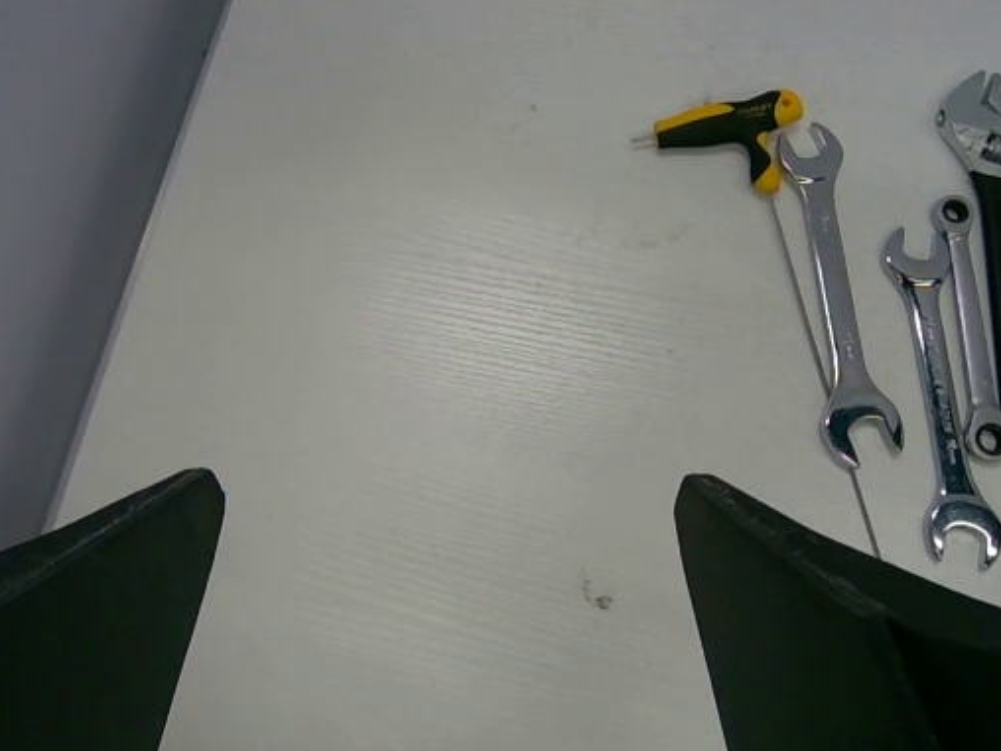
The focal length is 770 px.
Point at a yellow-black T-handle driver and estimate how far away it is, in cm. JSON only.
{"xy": [722, 123], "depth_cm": 39.9}
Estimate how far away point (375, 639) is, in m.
0.38
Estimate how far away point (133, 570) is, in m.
0.11
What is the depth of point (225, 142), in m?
0.44
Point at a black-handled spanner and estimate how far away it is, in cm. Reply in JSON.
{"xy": [980, 123], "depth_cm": 39.4}
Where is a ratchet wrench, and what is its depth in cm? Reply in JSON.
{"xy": [988, 432], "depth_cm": 37.1}
